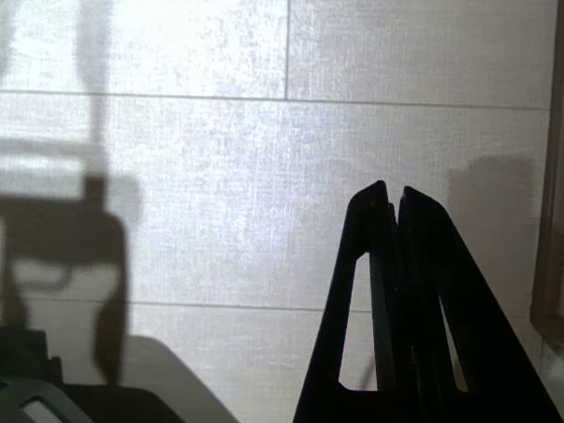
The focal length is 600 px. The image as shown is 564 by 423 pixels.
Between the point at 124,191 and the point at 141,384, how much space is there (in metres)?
0.187

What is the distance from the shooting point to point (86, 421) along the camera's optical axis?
426 mm

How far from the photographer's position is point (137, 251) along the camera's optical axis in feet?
1.954

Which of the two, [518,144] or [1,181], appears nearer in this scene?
[518,144]

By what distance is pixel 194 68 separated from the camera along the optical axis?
0.582 metres

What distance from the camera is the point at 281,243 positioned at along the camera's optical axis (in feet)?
1.902

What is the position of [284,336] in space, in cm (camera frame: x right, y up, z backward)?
(0.4, -12.0, -58.4)

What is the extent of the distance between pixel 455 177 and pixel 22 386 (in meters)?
0.392

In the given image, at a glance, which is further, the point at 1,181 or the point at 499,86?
the point at 1,181

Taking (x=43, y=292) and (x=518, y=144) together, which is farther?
(x=43, y=292)

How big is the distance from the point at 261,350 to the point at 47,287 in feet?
0.703

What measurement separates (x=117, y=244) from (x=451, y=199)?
321 millimetres

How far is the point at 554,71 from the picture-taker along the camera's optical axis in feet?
1.782

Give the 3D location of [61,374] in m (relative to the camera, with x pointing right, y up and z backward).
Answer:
(-0.213, -0.159, -0.610)

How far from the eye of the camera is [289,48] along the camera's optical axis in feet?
1.874

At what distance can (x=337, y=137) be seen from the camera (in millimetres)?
570

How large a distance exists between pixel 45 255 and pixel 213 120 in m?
0.207

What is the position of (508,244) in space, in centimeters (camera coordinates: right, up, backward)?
(21.5, -3.1, -55.5)

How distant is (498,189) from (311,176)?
17.7 centimetres

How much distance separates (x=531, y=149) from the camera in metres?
0.549

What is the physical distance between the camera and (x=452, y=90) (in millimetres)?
556
